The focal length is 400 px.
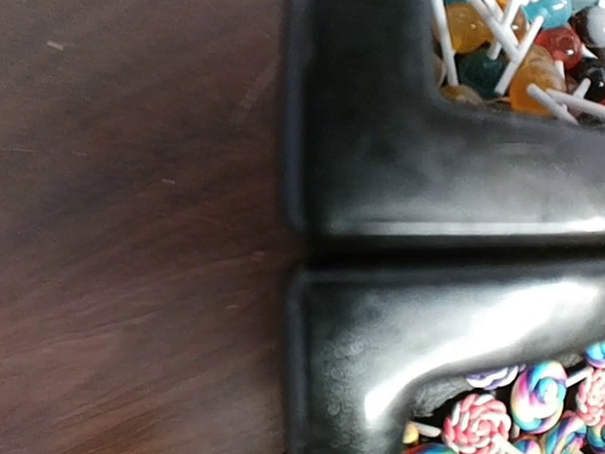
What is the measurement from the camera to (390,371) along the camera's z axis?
1.48 inches

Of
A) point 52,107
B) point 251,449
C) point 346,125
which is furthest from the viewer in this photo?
point 251,449

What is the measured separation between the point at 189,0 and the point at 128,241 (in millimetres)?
110

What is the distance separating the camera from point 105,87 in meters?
0.157

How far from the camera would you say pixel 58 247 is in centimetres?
16.2

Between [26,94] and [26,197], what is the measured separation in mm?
49

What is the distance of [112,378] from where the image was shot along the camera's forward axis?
0.169 metres

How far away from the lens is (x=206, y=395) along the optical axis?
6.80 inches

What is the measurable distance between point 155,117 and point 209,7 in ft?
0.178

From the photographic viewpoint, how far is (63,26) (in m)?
0.152

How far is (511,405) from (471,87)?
0.101 meters

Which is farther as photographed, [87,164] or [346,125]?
[87,164]

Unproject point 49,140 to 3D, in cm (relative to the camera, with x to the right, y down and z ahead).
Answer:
(-11.7, -4.0, 15.7)

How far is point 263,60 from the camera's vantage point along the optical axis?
0.160m

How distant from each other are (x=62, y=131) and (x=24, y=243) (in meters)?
0.056

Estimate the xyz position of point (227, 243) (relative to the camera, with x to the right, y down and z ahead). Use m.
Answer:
(-0.032, 0.007, 0.167)

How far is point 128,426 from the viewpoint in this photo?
17.2 centimetres

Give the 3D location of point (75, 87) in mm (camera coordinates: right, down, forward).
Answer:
(-104, -63, 156)

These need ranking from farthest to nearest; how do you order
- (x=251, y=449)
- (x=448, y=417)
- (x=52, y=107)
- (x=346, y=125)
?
1. (x=251, y=449)
2. (x=52, y=107)
3. (x=448, y=417)
4. (x=346, y=125)

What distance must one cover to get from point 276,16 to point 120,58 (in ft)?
0.235

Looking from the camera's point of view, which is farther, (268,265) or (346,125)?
(268,265)

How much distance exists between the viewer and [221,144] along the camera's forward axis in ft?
0.533

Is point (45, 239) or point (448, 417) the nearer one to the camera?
point (448, 417)
